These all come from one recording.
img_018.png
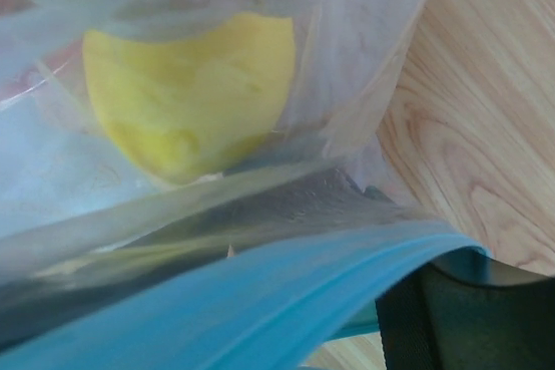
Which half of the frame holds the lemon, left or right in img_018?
left

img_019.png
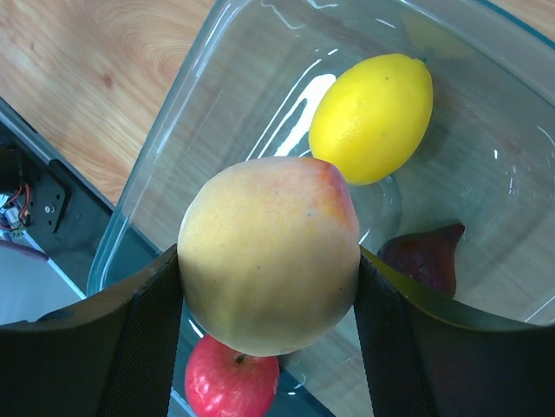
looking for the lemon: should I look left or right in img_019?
right

